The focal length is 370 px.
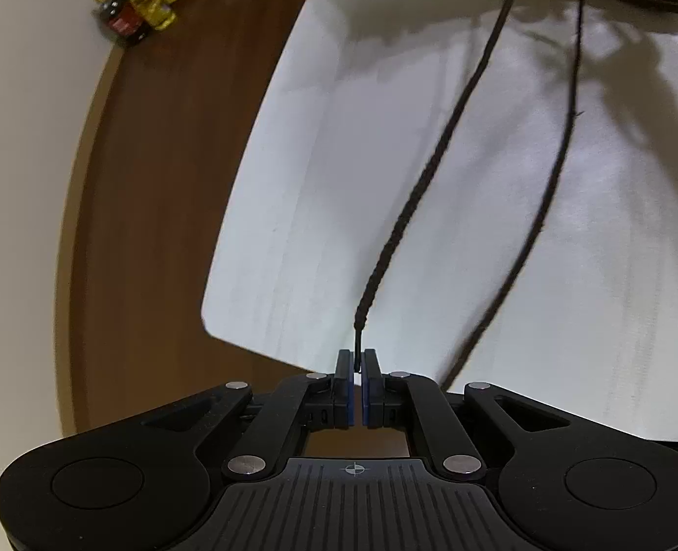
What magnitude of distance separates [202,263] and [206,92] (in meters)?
0.612

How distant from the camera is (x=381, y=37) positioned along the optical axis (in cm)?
23.0

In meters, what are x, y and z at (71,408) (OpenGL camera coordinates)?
(-1.116, -0.551, -1.150)

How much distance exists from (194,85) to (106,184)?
1.692 ft

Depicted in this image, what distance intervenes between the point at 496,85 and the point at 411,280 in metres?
0.143

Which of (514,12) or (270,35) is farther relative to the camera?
(270,35)

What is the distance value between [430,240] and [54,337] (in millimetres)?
1558

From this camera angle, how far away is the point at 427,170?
0.210m

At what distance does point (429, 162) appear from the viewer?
21.1 cm

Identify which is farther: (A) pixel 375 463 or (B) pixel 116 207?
(B) pixel 116 207

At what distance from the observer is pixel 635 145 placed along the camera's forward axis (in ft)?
0.564

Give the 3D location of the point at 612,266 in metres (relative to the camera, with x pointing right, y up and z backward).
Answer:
(0.161, 0.005, -0.173)

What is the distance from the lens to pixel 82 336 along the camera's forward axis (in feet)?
3.789

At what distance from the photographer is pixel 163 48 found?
123.0cm

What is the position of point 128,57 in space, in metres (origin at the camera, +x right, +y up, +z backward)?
(-1.019, 1.028, -1.304)

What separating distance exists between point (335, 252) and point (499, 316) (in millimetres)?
103

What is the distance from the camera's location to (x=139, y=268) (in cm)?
109.2

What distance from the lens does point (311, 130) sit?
236mm

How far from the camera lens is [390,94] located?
0.730ft

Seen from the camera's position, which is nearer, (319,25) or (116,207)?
(319,25)

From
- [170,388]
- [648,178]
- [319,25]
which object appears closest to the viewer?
[648,178]

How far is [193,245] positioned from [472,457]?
108.4cm

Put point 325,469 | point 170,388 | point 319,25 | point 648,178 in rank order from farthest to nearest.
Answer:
point 170,388 > point 319,25 > point 648,178 > point 325,469
